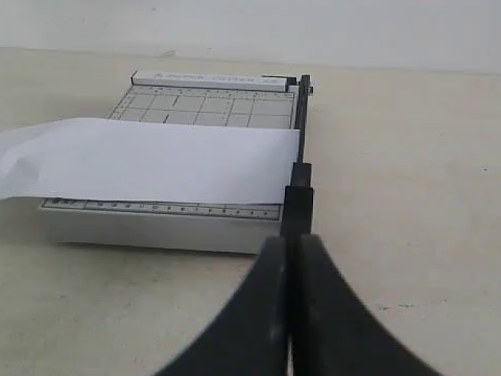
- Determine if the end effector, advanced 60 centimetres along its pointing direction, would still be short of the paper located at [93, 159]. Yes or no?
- No
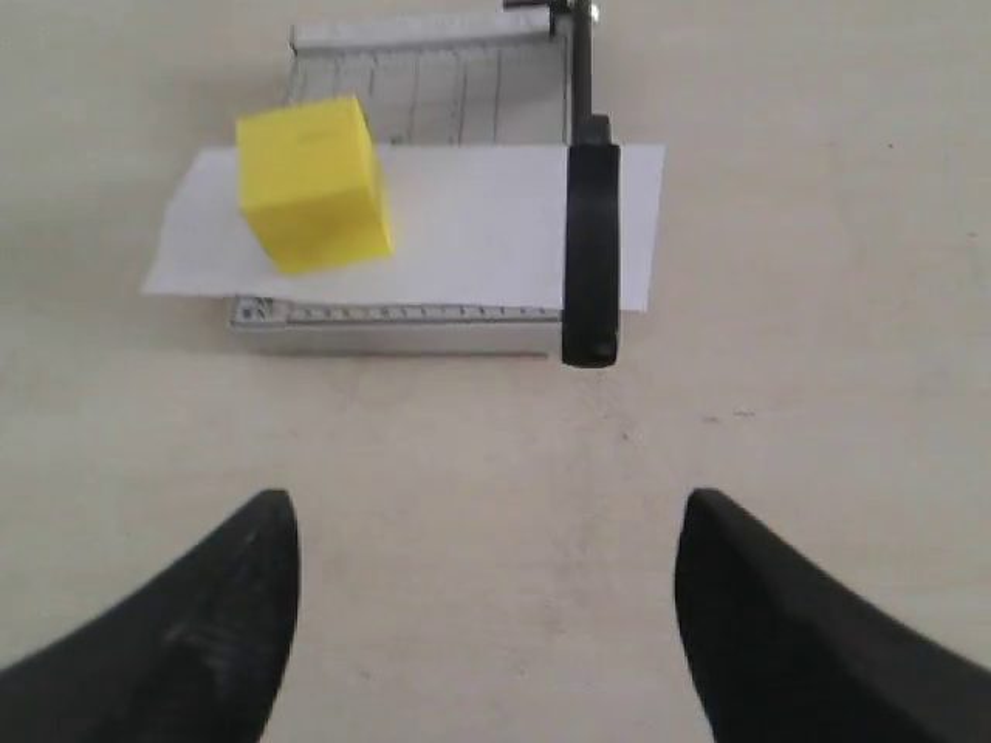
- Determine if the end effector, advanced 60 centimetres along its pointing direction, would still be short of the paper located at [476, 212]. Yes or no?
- No
